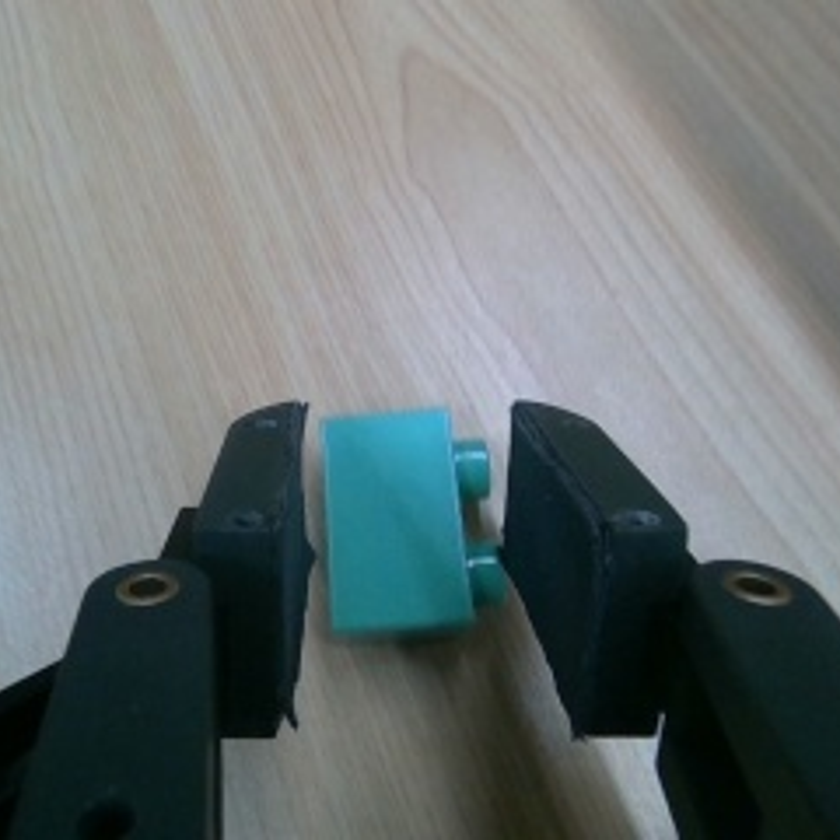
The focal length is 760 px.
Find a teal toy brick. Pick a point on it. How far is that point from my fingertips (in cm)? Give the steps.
Where the fingertips would meet: at (403, 464), depth ≈ 11.2 cm
Teal toy brick: at (411, 575), depth ≈ 8.9 cm
Forward = object depth - fingertip depth = 8.9 - 11.2 = -2.3 cm
Right of the fingertips ≈ -0.1 cm
Down from the fingertips ≈ 1.2 cm
Total distance = sqrt(forward^2 + right^2 + down^2) = sqrt((-2.3)^2 + (-0.1)^2 + 1.2^2) = 2.6 cm
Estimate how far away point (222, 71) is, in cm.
16.4
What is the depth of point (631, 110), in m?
0.15
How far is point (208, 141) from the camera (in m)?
0.16
